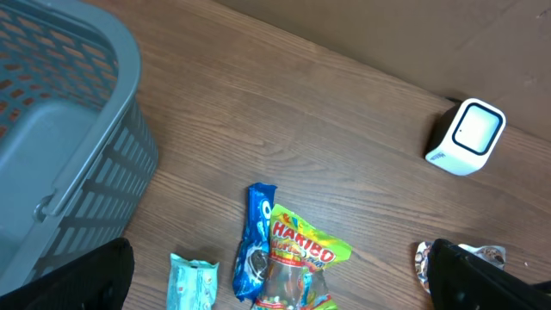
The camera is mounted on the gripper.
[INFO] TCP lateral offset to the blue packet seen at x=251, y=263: 4.0 cm to the left
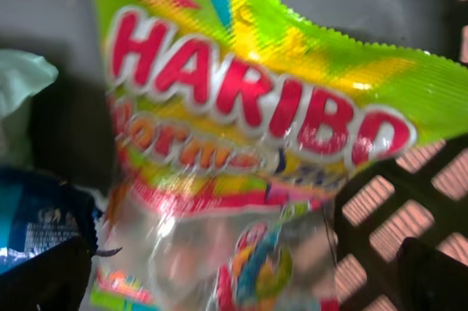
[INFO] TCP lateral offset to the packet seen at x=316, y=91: 3.6 cm to the right
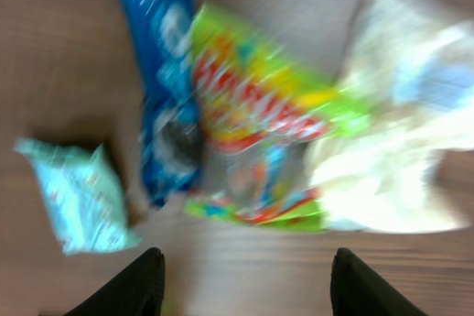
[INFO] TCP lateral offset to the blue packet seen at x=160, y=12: 5.5 cm to the left
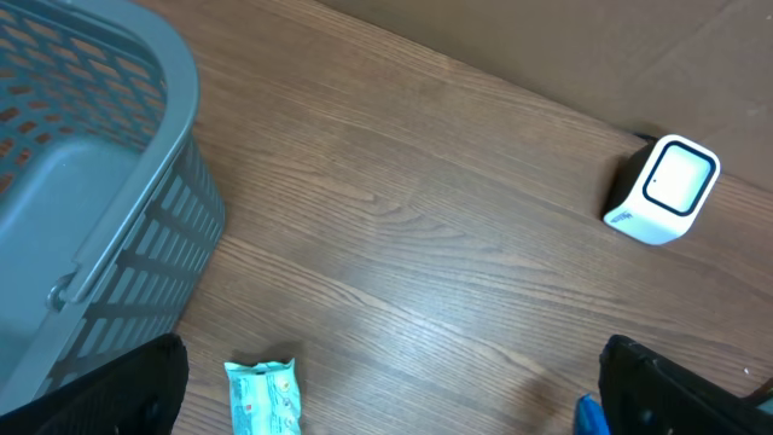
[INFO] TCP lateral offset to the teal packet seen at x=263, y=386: 13.2 cm to the left
